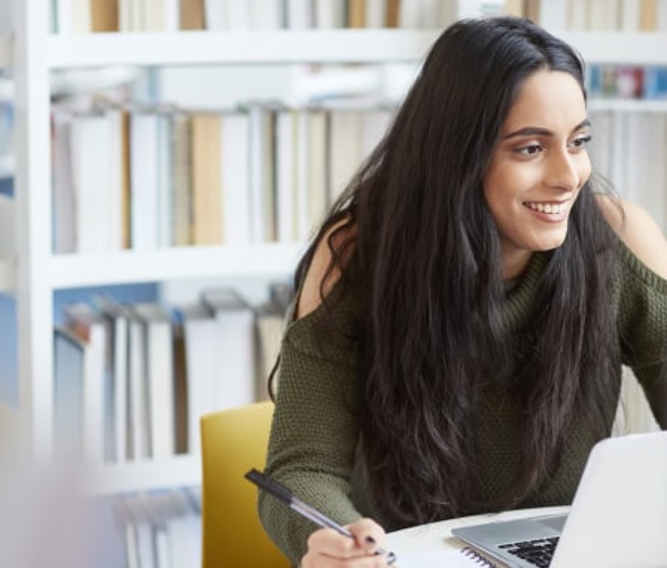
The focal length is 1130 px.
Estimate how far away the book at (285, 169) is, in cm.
240.0
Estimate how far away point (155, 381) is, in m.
2.408
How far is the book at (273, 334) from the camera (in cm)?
245.1
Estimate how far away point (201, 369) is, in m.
2.430
